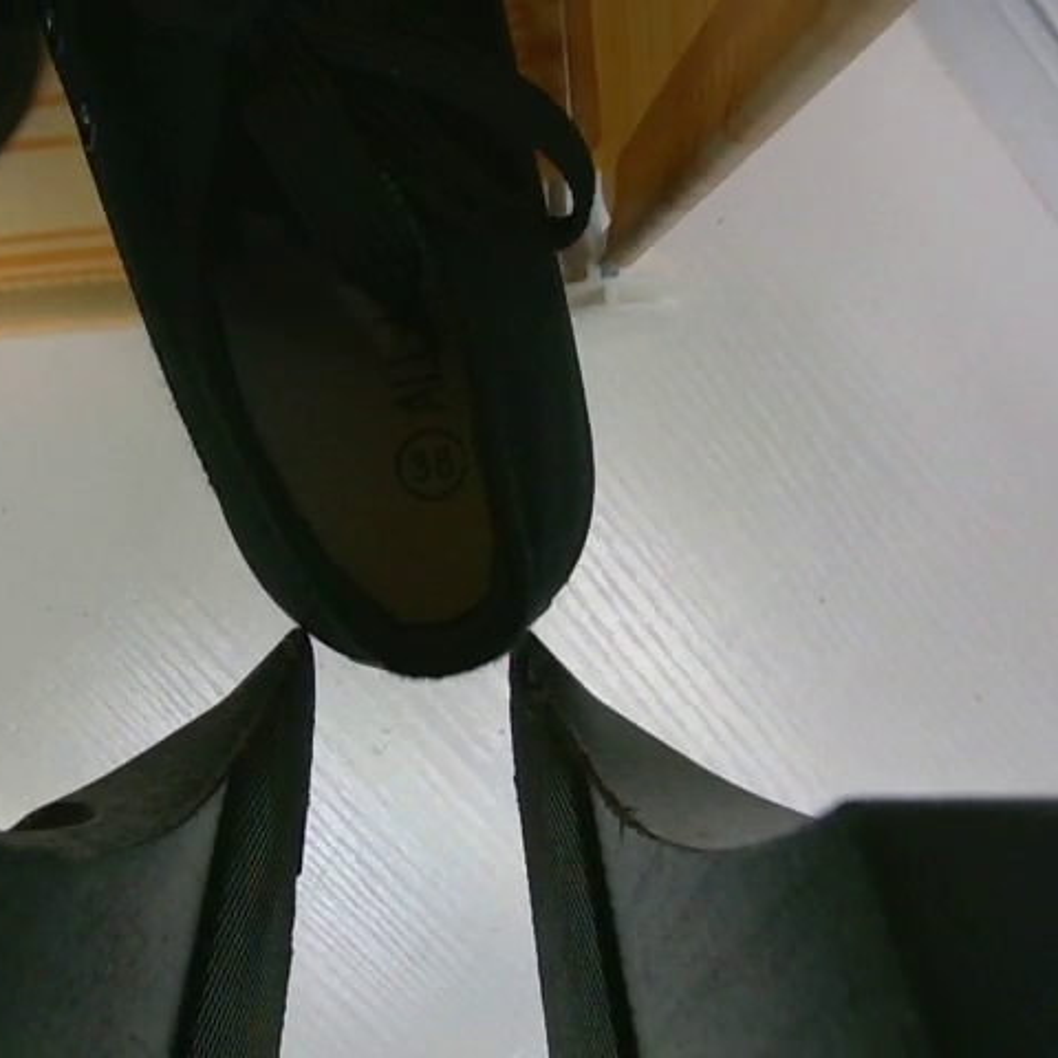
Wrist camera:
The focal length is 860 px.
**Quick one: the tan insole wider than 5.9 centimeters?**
No

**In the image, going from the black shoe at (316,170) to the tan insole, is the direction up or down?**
Down

